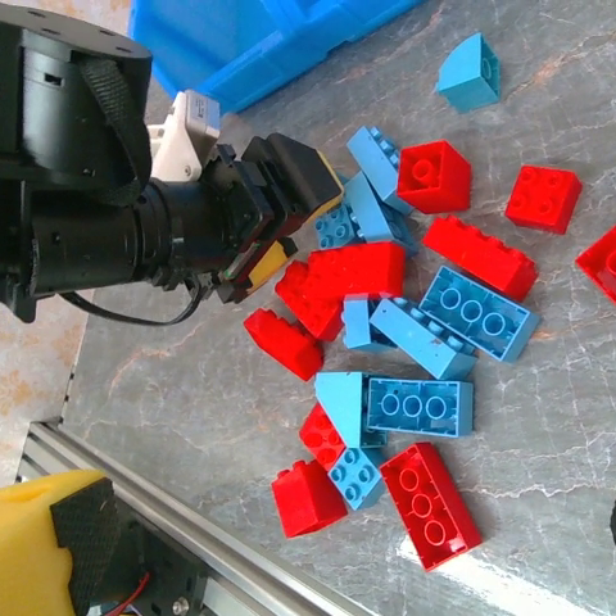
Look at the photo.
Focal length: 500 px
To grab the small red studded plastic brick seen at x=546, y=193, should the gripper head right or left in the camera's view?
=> right
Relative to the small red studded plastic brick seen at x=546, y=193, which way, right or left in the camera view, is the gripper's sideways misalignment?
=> left
